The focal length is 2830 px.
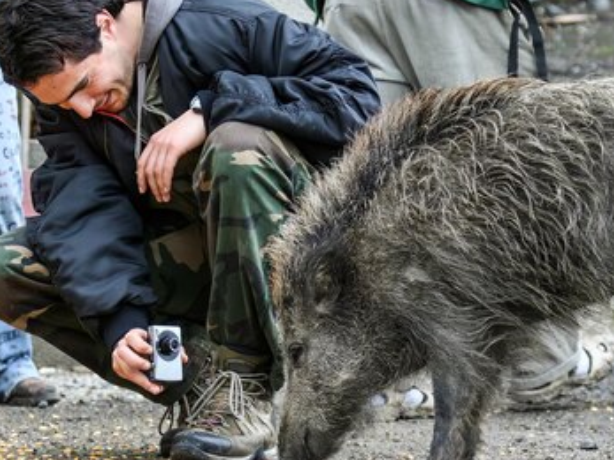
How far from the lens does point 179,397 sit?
7.12m

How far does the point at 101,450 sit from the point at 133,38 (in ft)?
3.74

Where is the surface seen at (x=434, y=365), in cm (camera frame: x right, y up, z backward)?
(29, -31, -651)

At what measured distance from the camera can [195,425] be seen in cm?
691

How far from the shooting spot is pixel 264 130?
6.82 meters

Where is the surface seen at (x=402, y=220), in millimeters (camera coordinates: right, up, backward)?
(219, 22, -6495)

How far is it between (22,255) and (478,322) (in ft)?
4.14

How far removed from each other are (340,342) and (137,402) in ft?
9.01

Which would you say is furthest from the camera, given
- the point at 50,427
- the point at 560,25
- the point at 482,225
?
the point at 560,25

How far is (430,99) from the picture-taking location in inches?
267

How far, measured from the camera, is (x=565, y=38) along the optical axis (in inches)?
698

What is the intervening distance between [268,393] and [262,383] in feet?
0.17

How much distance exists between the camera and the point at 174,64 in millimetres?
6970

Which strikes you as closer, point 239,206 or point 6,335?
point 239,206

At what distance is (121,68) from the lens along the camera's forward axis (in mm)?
6919

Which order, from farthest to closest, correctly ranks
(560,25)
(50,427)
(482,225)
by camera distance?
(560,25) → (50,427) → (482,225)

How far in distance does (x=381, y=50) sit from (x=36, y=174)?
1.51 metres

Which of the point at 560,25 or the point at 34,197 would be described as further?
the point at 560,25

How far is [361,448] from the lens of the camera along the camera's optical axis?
7.64 meters

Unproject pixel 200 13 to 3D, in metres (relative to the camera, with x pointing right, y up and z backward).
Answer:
(-0.27, 0.54, -7.08)

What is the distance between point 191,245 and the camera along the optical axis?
7256 mm

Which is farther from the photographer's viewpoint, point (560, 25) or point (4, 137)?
point (560, 25)

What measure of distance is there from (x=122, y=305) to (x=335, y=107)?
28.2 inches
